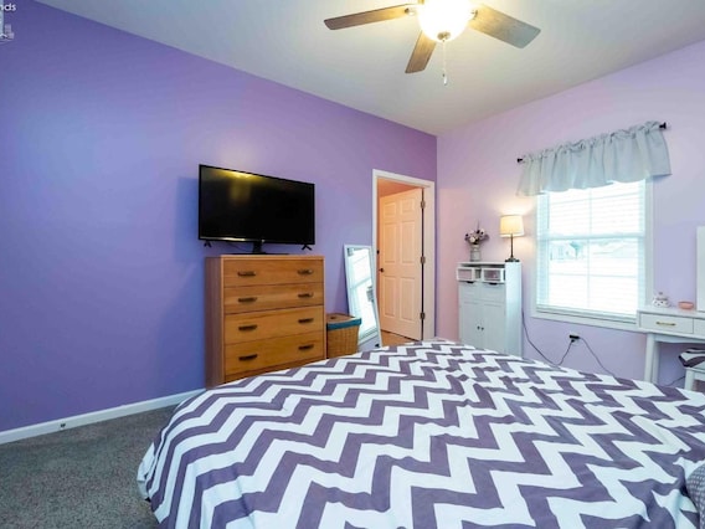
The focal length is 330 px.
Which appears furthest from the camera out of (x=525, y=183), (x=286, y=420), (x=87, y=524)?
(x=525, y=183)

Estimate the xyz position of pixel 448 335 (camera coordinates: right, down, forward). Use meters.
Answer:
(1.23, 0.91, 4.16)

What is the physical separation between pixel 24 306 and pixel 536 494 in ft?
9.23

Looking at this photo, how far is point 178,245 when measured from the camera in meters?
2.61

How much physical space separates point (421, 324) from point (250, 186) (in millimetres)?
2765

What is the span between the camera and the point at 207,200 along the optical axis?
2.52m

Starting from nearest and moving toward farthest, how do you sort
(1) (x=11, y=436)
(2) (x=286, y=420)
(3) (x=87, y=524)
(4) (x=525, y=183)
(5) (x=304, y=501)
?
1. (5) (x=304, y=501)
2. (2) (x=286, y=420)
3. (3) (x=87, y=524)
4. (1) (x=11, y=436)
5. (4) (x=525, y=183)

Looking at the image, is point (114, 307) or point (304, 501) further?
point (114, 307)

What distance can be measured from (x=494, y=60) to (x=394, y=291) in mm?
3029

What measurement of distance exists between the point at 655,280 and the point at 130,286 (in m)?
3.99

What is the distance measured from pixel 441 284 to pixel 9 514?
396 cm

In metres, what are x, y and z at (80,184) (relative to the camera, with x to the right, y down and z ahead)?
(-1.80, -0.53, 2.27)

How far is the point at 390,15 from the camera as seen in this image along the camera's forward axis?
1.68 metres

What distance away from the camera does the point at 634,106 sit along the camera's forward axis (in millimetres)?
2642

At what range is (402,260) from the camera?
463 cm

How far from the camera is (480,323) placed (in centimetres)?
341

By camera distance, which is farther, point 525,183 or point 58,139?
point 525,183

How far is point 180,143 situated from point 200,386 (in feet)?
6.34

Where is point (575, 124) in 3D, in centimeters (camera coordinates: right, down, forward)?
(207, -129, 299)

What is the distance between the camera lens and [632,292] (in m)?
2.68

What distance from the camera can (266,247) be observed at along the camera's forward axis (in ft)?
9.94

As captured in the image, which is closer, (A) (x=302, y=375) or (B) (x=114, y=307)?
(A) (x=302, y=375)

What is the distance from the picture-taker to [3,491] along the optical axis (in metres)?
1.65
